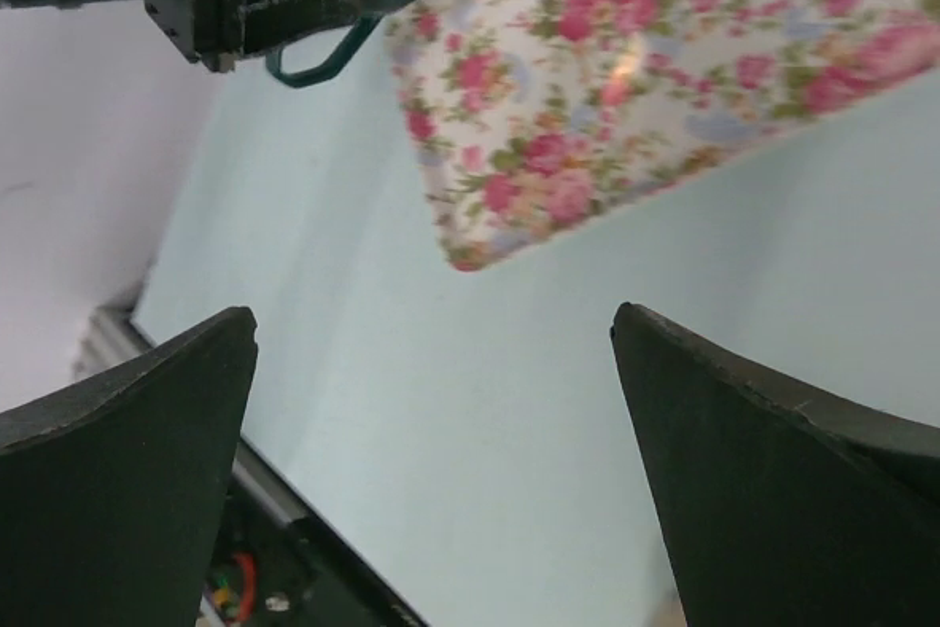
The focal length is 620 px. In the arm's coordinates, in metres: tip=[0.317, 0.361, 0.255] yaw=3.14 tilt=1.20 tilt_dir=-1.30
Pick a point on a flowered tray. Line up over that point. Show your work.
Flowered tray: pixel (676, 15)
Going straight down, the gripper lands at: (691, 358)
Gap right in the picture ≈ 0.015 m (measured in the arm's xy plane; from this camera angle, the point appears left of the landing spot)
Gap up in the picture ≈ 0.195 m
Picture right, in the arm's axes = (cos(yaw), sin(yaw)) = (cos(3.14), sin(3.14)) = (-1.000, 0.002)
Picture up, in the arm's axes = (-sin(yaw), cos(yaw)) = (-0.002, -1.000)
Move = gap right × picture right + gap up × picture up = 0.015 × (-1.000, 0.002) + 0.195 × (-0.002, -1.000) = (-0.015, -0.195) m
Target = tip + move = (0.317, 0.361) + (-0.015, -0.195) = (0.302, 0.166) m
Distance to move = √((-0.015)² + (-0.195)²) = 0.196 m
Lined up before the move (within 0.02 m)? 0.196 ≥ 0.02, so no
